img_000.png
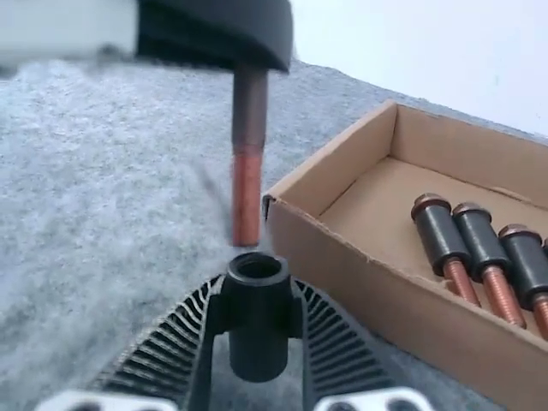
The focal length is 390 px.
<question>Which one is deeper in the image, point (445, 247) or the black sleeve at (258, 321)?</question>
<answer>point (445, 247)</answer>
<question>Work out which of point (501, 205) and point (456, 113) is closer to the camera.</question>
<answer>point (501, 205)</answer>
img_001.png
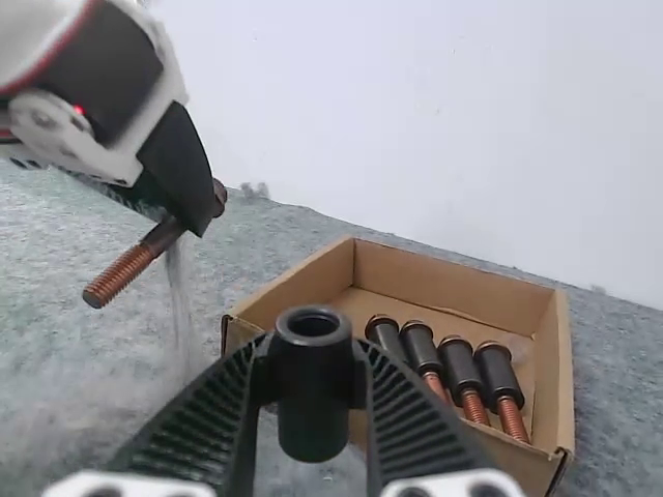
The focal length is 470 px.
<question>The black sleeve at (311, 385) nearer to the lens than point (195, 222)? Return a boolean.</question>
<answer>true</answer>
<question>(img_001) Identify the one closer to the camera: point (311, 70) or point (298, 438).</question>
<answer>point (298, 438)</answer>
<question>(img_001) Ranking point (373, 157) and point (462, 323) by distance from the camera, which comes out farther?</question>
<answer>point (373, 157)</answer>
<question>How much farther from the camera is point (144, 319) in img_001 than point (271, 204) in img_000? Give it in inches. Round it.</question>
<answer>5 in</answer>
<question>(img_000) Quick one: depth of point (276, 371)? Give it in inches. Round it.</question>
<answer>around 5 in</answer>
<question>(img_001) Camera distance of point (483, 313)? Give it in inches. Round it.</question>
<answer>around 13 in</answer>
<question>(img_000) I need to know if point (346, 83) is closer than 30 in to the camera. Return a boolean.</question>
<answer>true</answer>
